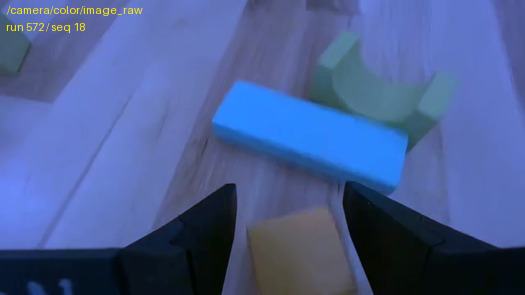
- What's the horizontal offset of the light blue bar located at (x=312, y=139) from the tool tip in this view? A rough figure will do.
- right by 1cm
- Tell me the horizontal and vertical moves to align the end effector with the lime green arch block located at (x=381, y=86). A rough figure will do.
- right by 5cm, up by 4cm
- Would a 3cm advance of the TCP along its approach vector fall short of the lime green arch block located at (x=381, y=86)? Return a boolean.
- true
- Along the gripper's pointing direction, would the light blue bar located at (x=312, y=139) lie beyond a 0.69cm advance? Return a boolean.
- true
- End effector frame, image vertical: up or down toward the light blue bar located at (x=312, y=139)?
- up
